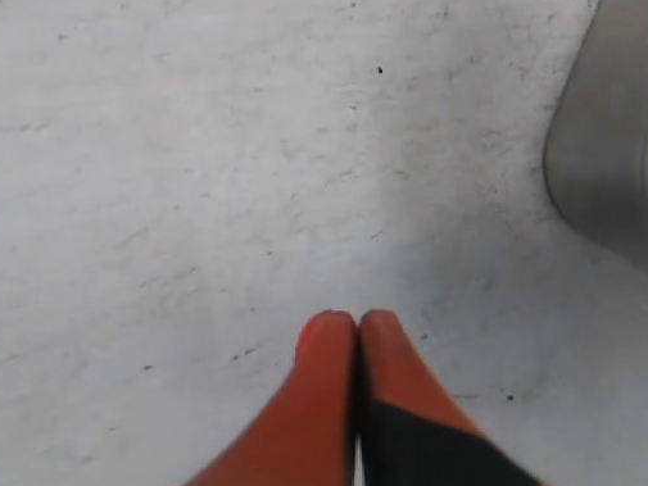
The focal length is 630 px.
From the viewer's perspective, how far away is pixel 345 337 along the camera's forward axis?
104mm

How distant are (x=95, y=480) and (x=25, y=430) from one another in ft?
0.072

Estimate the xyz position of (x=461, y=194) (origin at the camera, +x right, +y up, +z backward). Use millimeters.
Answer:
(43, 15, -195)

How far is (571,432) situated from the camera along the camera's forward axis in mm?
225

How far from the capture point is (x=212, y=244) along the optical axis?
168mm

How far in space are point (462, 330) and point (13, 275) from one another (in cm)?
12.8

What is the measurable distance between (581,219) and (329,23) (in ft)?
0.324

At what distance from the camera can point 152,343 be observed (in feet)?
0.548

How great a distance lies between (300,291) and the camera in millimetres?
180

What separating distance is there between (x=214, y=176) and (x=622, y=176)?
4.30 inches

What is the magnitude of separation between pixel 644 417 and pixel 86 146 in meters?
0.213

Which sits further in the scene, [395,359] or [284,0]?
[284,0]

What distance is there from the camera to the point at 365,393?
0.099 metres

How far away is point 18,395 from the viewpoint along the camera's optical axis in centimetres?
15.8

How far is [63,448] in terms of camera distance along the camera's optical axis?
16.3 cm

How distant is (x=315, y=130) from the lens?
174mm

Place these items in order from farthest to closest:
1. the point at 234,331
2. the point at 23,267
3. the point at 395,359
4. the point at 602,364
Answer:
the point at 602,364
the point at 234,331
the point at 23,267
the point at 395,359

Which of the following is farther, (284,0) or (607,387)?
(607,387)

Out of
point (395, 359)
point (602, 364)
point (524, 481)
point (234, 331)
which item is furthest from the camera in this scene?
point (602, 364)

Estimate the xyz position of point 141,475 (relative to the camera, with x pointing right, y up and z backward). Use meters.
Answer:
(-0.047, -0.059, -0.172)

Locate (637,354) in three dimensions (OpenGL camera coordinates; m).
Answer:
(0.114, -0.040, -0.232)

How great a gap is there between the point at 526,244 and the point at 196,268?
108 mm

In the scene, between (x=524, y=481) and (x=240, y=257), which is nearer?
(x=524, y=481)
